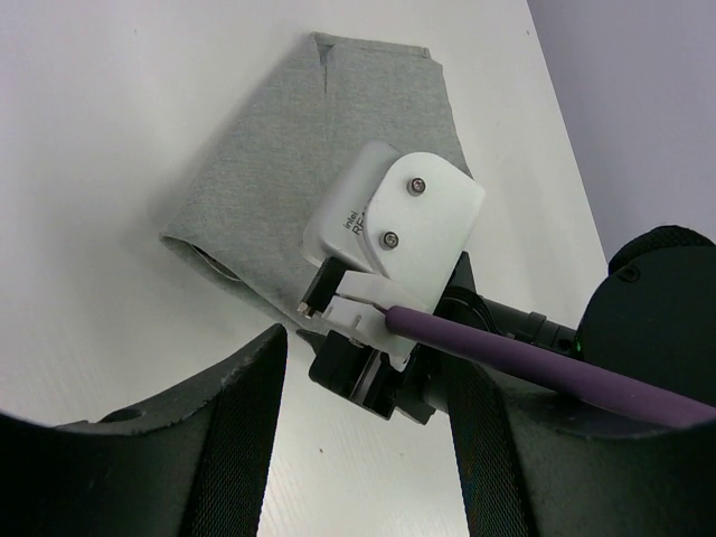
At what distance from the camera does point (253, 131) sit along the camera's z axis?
32.9 centimetres

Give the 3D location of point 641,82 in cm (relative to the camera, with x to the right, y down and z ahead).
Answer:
(39.9, -27.1, 62.4)

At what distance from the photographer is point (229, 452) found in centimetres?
8.7

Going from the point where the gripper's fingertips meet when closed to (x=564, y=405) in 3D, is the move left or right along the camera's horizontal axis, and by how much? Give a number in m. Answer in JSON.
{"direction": "right", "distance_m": 0.037}

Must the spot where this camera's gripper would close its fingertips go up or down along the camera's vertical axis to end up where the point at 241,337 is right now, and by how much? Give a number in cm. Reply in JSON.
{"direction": "down", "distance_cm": 2.9}

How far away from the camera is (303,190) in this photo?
0.358 metres

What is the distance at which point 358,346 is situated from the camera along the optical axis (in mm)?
175

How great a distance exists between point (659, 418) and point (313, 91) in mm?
361

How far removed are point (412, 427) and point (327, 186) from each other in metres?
0.226

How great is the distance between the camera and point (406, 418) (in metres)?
0.390

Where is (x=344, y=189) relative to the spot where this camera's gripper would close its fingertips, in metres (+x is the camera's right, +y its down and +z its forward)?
(-0.004, -0.042, -0.020)

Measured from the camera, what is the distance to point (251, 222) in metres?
0.307

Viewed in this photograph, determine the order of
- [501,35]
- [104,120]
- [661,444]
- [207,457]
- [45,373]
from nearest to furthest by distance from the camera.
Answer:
[661,444] → [207,457] → [45,373] → [104,120] → [501,35]

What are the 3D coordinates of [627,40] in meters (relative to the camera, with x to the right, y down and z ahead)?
(0.376, -0.329, 0.620)

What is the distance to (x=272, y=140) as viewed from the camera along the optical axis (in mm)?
342

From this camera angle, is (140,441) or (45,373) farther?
(45,373)

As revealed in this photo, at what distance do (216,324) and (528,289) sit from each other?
386mm

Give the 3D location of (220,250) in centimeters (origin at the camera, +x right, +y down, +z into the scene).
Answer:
(-8.9, -1.3, 27.4)

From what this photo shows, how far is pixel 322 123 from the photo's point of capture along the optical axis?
378 mm

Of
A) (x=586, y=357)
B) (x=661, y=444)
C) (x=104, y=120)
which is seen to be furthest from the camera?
(x=104, y=120)

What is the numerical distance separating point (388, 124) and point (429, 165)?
12.32 inches

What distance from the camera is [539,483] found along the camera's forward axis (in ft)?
0.207

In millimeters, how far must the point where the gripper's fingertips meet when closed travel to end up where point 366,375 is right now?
34

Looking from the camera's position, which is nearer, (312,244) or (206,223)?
(312,244)

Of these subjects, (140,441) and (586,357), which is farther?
(586,357)

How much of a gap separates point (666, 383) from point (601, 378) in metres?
0.030

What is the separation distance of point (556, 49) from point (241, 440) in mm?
780
